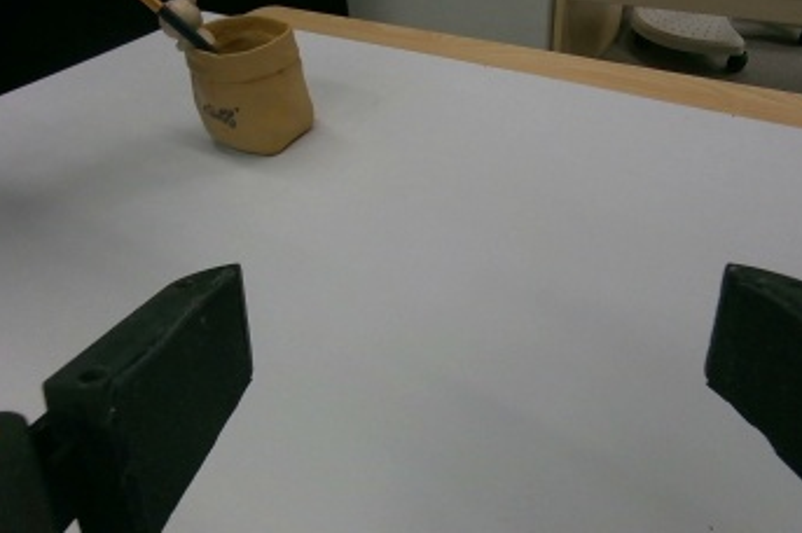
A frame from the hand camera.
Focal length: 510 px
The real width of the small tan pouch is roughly 3.1 in.
